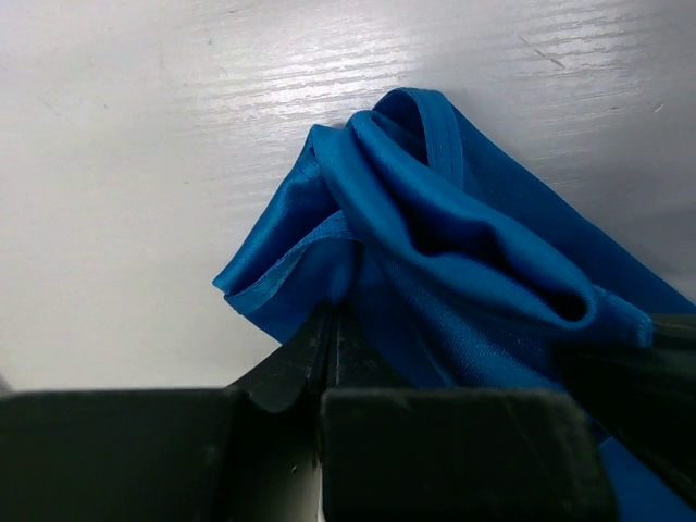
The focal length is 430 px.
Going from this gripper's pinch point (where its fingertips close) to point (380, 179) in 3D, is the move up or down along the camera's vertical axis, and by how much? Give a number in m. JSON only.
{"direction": "up", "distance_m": 0.039}

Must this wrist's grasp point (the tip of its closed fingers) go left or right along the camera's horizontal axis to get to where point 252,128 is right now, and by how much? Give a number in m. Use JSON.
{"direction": "left", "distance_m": 0.026}

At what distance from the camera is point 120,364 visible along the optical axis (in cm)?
18.9

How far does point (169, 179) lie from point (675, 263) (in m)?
0.17

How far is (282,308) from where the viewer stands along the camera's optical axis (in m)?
0.14

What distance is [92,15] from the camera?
135 millimetres

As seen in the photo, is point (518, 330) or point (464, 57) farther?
point (464, 57)

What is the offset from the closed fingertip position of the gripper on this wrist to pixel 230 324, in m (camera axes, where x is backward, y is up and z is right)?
(-0.018, -0.006, -0.042)

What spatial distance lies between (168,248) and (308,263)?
66 millimetres

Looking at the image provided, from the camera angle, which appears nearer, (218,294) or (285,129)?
(285,129)

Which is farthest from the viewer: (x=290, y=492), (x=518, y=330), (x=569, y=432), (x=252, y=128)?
(x=252, y=128)

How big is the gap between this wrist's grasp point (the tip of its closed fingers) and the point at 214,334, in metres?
0.06

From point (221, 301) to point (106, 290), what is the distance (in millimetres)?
52

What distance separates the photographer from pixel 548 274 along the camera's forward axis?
0.09 m

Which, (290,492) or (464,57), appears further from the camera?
(464,57)

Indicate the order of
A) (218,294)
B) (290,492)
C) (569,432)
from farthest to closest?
(218,294), (290,492), (569,432)

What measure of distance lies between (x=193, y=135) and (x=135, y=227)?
0.147ft

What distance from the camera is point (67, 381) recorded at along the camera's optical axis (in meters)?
0.20

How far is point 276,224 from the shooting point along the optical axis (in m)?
0.13

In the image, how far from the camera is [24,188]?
16.5 cm

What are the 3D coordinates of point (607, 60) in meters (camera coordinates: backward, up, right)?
(-0.110, 0.054, 0.067)

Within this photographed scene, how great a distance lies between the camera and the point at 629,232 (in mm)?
124

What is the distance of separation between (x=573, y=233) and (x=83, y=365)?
20.8cm

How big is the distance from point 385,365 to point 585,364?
0.126 feet

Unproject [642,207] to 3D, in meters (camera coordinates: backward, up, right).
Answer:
(-0.121, 0.017, 0.084)

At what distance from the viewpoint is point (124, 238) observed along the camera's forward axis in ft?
0.54

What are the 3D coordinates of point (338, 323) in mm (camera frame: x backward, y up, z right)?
(-122, -16, -4)
